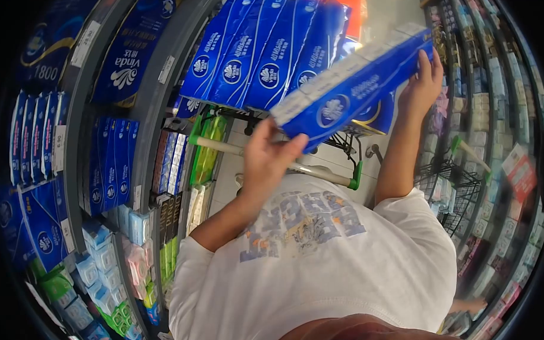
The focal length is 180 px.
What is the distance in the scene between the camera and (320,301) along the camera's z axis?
0.153 meters

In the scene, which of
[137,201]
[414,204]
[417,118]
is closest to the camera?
[417,118]

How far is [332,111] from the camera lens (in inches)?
8.73

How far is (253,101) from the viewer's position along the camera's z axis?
0.331 meters

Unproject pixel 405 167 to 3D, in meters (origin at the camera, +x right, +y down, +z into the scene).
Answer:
(0.242, -0.006, 0.268)

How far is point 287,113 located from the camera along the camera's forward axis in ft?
0.735

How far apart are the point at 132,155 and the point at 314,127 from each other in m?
0.640

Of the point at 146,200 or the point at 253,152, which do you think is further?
the point at 146,200

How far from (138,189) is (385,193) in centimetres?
74.3

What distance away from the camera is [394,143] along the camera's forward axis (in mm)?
280

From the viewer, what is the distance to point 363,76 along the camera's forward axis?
19.5 centimetres

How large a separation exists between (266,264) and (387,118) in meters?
0.397

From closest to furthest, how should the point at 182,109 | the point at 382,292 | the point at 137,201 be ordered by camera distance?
the point at 382,292 < the point at 137,201 < the point at 182,109

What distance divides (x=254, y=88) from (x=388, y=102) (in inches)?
12.18

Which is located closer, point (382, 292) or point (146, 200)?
point (382, 292)

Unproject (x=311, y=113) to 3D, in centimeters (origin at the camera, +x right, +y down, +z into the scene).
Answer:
(4.9, -7.1, 21.8)

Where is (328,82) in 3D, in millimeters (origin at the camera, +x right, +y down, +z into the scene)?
(73, -114, 209)

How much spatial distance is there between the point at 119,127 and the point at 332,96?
59.7 cm

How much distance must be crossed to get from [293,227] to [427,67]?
340mm

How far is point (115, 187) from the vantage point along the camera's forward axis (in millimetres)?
457

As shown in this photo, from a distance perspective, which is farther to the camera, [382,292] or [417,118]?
[417,118]

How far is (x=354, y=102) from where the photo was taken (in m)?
0.223

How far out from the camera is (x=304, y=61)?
1.010ft
